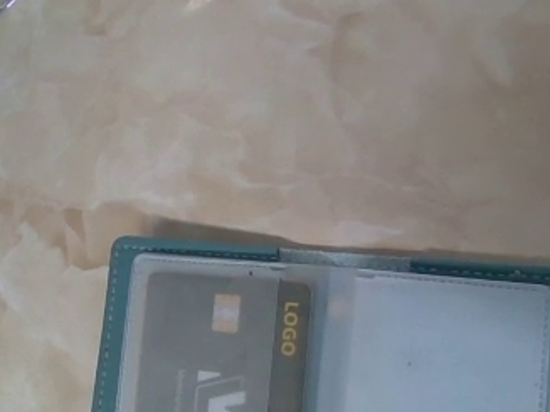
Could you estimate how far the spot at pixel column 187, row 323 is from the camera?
About 0.204 m.
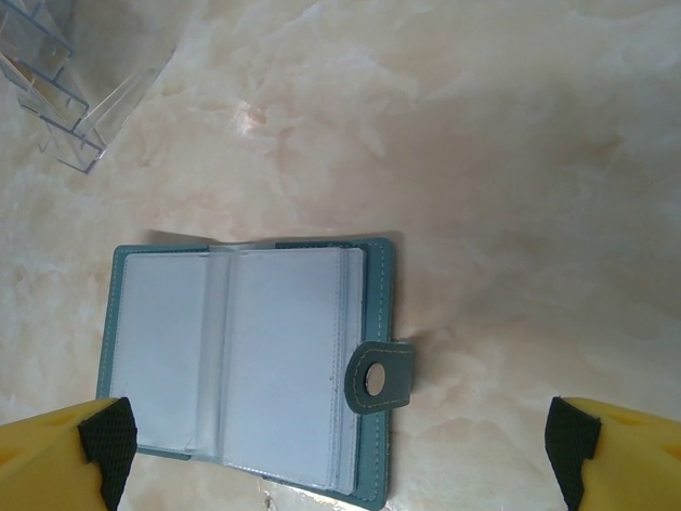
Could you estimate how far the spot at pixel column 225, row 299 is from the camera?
About 0.200 m.
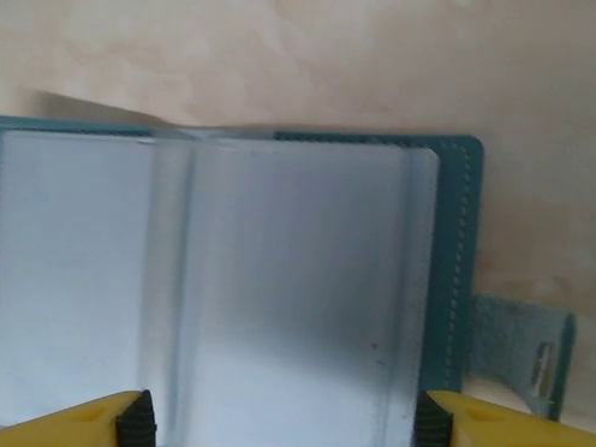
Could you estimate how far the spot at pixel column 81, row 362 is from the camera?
About 0.146 m.
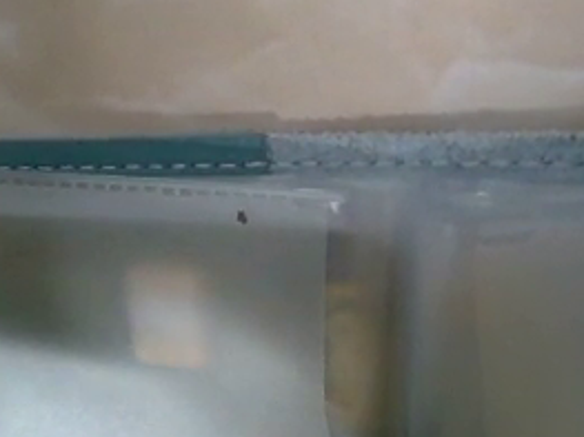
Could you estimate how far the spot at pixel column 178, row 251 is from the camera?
About 0.099 m.
